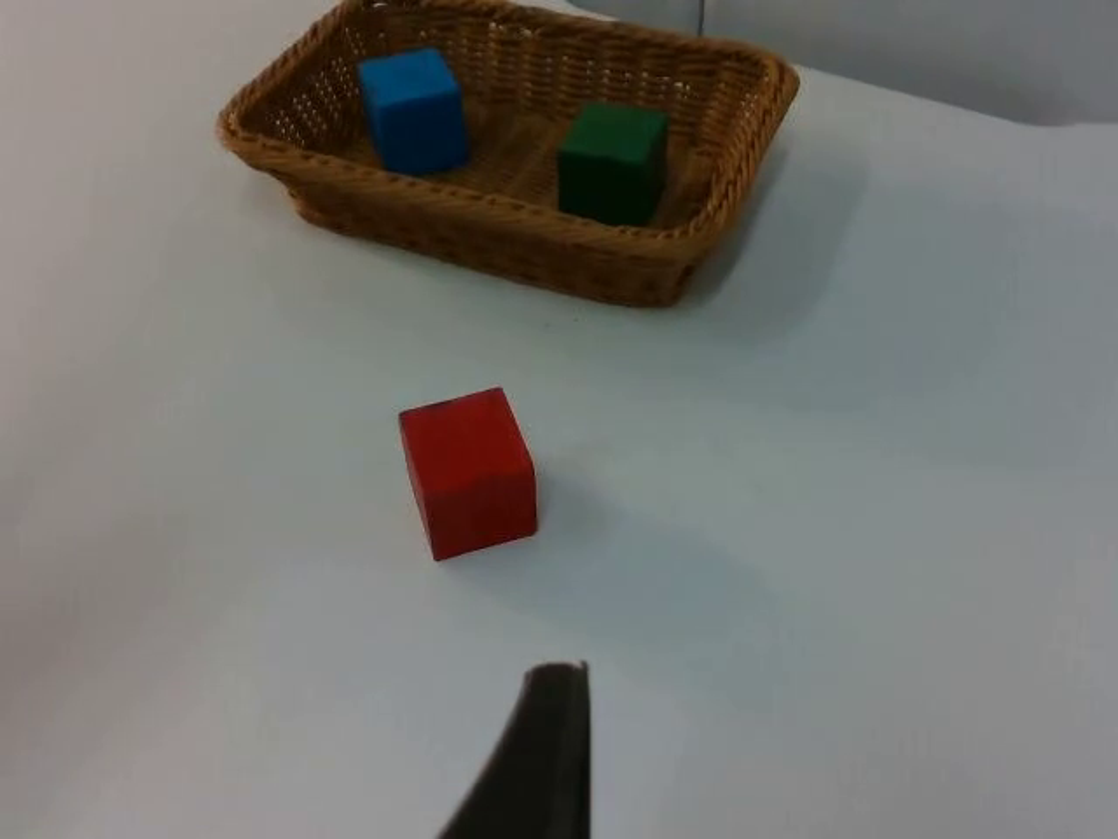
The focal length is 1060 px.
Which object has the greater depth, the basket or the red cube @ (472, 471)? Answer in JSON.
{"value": "basket"}

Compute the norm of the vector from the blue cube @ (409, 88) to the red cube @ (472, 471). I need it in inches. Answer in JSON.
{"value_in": 11.1}

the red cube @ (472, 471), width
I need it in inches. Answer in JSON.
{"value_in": 2.0}

